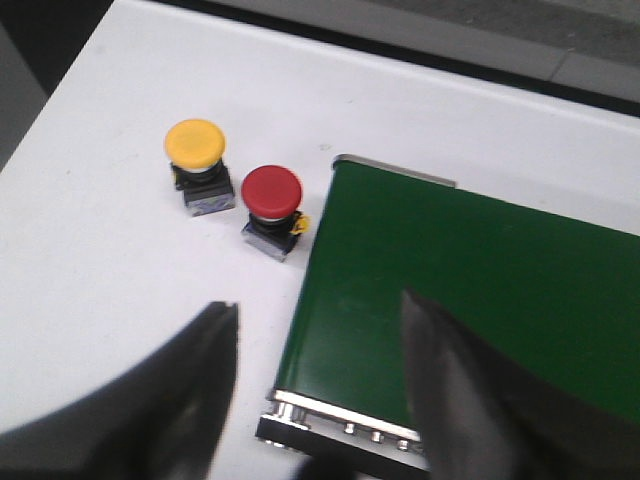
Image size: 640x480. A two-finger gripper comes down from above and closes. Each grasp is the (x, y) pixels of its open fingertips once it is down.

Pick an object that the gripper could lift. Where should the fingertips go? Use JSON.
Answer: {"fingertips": [[228, 214], [317, 210]]}

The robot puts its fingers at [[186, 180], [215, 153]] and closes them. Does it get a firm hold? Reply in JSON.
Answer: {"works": false, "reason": "too_narrow"}

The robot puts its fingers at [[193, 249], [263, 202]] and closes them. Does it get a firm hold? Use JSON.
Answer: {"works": false, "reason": "misses"}

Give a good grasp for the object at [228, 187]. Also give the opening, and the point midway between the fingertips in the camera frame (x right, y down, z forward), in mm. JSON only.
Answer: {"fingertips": [[155, 178], [243, 156]], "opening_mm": 61, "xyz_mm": [-84, -35, 341]}

